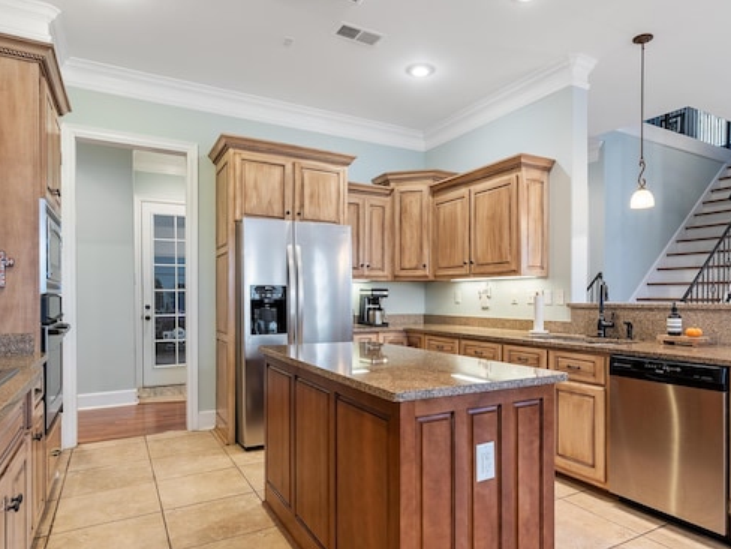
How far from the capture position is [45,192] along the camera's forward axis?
2.71m

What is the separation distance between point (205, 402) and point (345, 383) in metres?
3.20

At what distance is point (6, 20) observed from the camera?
3.41 meters

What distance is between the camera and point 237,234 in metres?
4.10

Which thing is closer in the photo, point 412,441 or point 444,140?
point 412,441

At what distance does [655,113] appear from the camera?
4.85 metres

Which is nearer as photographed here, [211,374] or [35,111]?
[35,111]

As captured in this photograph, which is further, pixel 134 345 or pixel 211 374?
pixel 134 345

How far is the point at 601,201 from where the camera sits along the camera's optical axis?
581cm

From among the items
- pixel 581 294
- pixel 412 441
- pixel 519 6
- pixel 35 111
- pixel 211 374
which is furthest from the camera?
pixel 211 374

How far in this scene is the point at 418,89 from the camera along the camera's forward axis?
4.55 metres

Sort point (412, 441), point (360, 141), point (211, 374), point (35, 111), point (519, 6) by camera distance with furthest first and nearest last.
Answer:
point (360, 141) → point (211, 374) → point (519, 6) → point (35, 111) → point (412, 441)

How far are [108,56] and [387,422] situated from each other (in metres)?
3.90

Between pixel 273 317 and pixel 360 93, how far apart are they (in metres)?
2.27

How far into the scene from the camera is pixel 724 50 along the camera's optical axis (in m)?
3.60

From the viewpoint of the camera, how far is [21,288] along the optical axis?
2592mm

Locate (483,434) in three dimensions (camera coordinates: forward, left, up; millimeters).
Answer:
(1720, -424, -572)

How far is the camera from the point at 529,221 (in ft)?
13.0

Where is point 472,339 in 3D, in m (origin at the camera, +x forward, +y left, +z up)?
(3.99, -0.89, -0.54)

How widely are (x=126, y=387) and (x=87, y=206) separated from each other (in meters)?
2.05

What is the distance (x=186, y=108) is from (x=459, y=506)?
13.9ft

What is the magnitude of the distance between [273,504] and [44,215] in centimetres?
197

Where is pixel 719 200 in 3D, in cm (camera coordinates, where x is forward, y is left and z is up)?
(680, -518, 109)
